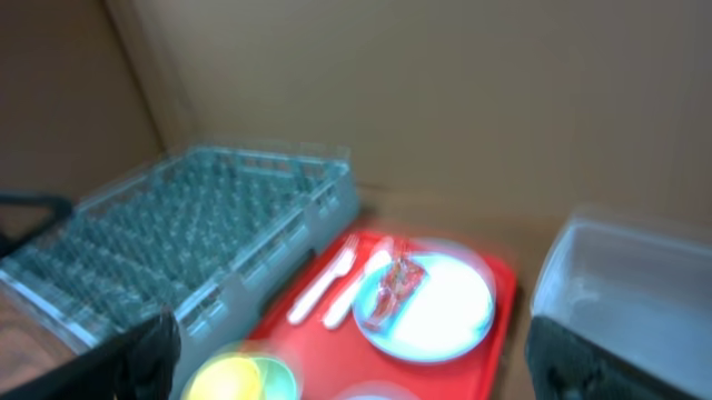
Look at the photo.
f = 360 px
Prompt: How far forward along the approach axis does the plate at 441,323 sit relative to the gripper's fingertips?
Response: About 28.8 centimeters.

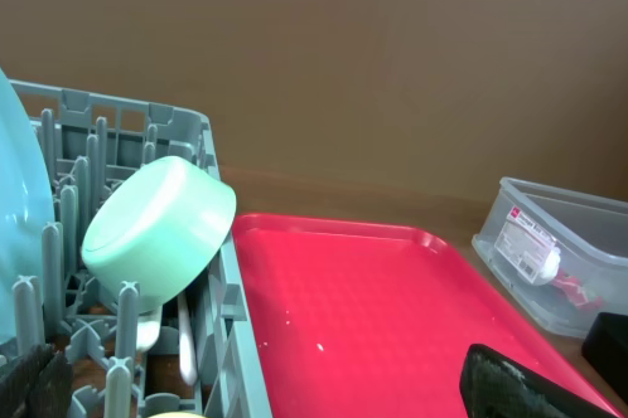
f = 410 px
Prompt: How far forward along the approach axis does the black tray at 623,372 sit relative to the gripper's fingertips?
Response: About 20.3 centimeters.

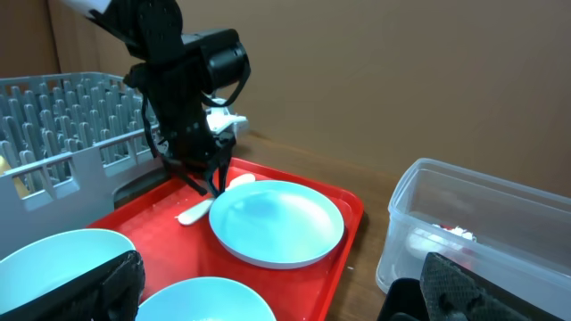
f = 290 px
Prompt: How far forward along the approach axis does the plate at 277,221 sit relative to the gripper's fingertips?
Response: About 26.9 centimeters.

